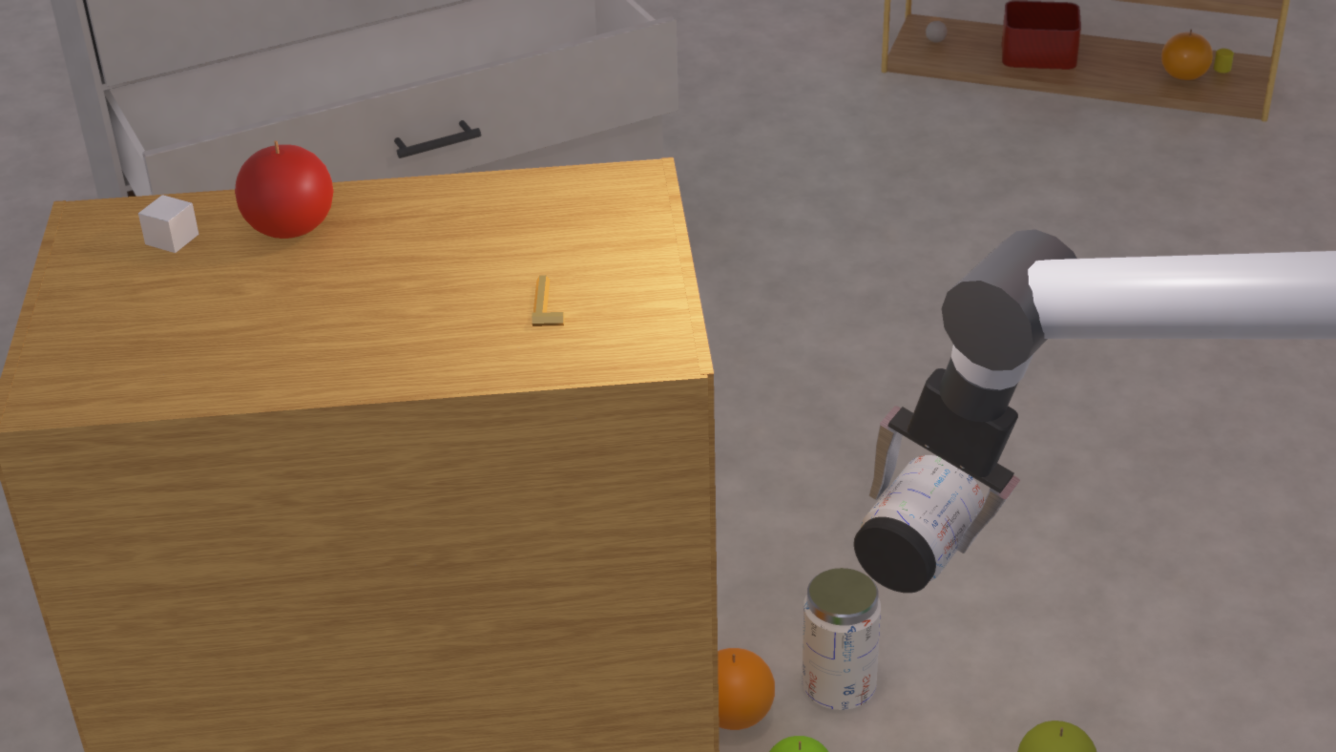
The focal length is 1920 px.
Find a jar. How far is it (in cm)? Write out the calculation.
Location: (917, 524)
Endpoints: (881, 497), (954, 552)
Apparent size = sqrt((954 - 881)**2 + (552 - 497)**2) = 91 px
Actual size ~ 7.7 cm
Depth = focal length * actual size / apparent size = 1920 * 7.7 / 91 = 162.5 cm
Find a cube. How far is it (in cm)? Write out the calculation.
Location: (168, 223)
Endpoints: (162, 195), (174, 252)
Apparent size = sqrt((174 - 162)**2 + (252 - 195)**2) = 58 px
Actual size ~ 4.7 cm
Depth = focal length * actual size / apparent size = 1920 * 4.7 / 58 = 155.6 cm
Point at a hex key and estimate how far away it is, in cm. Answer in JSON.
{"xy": [542, 305], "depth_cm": 140.1}
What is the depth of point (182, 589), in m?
1.41
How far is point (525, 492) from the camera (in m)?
1.39
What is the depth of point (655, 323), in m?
1.39
